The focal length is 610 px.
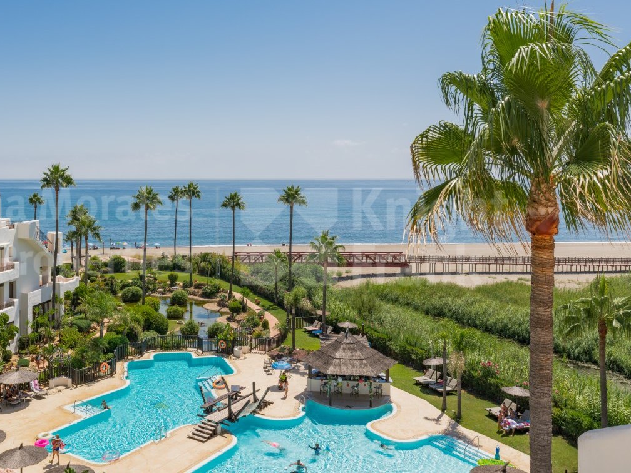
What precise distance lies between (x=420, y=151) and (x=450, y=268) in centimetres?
6639

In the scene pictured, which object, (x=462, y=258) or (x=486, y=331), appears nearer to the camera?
(x=486, y=331)

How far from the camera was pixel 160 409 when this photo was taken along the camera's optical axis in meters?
26.8

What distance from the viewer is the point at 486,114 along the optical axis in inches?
344

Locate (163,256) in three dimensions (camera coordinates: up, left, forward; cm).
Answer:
(-239, 1825, 7095)

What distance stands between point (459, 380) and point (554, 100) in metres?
20.4

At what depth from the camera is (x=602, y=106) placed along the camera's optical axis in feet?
26.4

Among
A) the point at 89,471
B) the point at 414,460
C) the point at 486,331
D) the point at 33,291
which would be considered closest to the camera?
the point at 89,471

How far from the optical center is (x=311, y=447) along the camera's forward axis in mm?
23667

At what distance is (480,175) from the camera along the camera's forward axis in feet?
26.2

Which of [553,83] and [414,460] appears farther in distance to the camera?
[414,460]

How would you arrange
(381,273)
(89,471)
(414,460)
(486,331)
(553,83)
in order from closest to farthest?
(553,83)
(89,471)
(414,460)
(486,331)
(381,273)

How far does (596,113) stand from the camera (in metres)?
8.09

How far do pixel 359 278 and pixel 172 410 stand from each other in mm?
38043

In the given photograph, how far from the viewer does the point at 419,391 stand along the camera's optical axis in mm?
30374

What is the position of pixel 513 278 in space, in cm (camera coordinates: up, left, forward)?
(-421, -1948, 6530)

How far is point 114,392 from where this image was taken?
27.8m

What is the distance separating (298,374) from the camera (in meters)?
32.7

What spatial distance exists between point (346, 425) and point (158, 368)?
1193 cm

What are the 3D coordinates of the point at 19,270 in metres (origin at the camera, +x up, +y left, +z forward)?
(-2.10, 18.00, 34.67)

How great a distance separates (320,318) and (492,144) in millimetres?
35980

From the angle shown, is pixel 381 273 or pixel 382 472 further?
pixel 381 273

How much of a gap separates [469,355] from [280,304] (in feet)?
67.6
